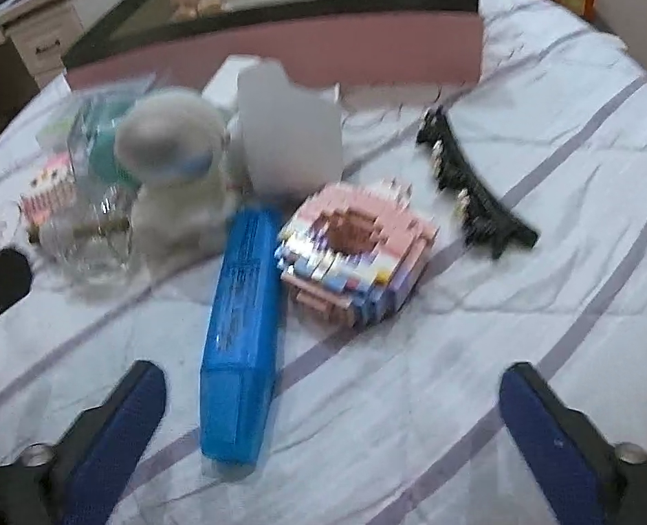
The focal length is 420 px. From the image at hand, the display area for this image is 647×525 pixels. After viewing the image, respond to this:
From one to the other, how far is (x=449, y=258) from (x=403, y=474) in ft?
0.28

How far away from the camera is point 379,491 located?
0.12m

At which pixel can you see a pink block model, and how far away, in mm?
[356,253], 150 mm

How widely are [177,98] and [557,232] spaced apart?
16.6 cm

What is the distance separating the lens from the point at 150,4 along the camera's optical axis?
1.099 feet

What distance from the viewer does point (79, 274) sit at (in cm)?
18.4

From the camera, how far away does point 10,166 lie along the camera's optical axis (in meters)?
0.26

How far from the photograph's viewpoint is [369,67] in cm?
23.3

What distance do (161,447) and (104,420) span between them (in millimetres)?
60

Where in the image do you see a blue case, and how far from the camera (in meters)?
(239, 332), 0.141 meters

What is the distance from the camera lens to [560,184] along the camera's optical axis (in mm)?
175

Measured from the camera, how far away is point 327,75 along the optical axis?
9.45 inches

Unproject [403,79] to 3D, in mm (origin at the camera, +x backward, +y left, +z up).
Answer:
(-236, -48, 110)

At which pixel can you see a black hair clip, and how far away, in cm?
(473, 185), 16.9 cm

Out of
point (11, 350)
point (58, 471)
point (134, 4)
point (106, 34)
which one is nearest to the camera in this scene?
point (58, 471)

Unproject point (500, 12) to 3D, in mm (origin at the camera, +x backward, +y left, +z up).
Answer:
(-290, -149, 210)

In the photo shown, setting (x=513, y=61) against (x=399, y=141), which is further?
(x=513, y=61)

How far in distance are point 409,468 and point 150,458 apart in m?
0.09

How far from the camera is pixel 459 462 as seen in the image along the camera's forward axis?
117mm

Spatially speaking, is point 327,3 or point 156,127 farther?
point 327,3
